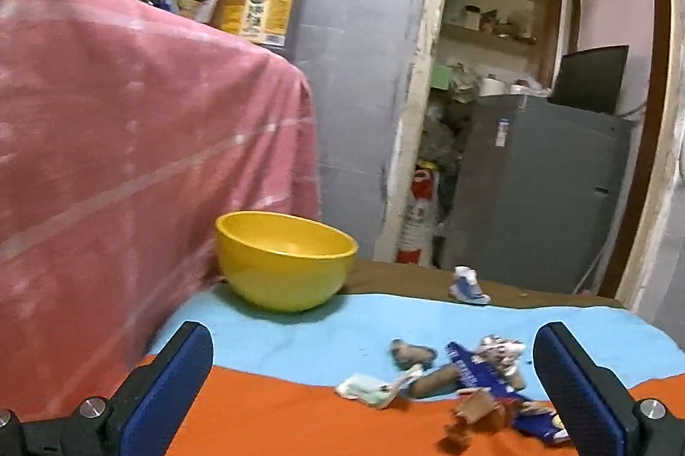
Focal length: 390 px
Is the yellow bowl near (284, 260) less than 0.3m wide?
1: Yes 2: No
1
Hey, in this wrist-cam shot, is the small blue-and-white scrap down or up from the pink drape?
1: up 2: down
2
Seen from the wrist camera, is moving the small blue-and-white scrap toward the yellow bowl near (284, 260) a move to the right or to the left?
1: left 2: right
1
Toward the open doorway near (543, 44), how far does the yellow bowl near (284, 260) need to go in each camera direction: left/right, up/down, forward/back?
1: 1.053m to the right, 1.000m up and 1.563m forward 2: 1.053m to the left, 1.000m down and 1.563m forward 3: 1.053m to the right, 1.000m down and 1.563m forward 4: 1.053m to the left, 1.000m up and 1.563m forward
1
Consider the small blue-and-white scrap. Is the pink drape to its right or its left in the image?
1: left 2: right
1
